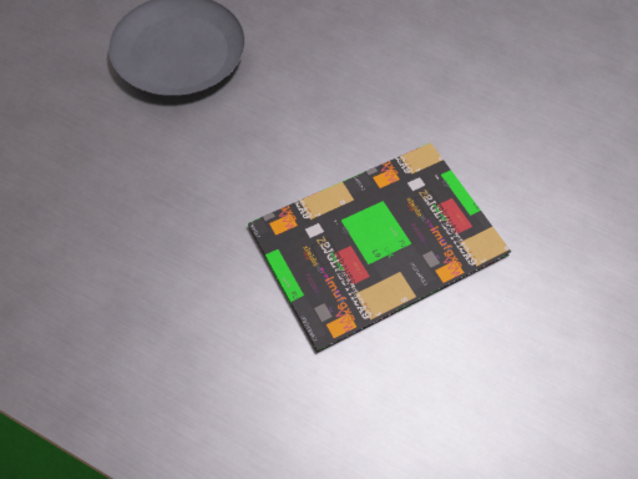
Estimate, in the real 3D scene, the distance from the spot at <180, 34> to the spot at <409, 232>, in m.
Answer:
about 0.415m
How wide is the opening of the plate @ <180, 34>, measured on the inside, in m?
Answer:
about 0.173m
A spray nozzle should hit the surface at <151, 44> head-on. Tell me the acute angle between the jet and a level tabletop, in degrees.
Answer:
about 90°
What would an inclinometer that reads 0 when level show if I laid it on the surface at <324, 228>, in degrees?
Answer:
about 0°
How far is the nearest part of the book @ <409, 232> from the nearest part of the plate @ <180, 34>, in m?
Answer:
about 0.191m
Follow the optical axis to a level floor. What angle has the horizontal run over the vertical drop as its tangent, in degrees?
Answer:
about 28°
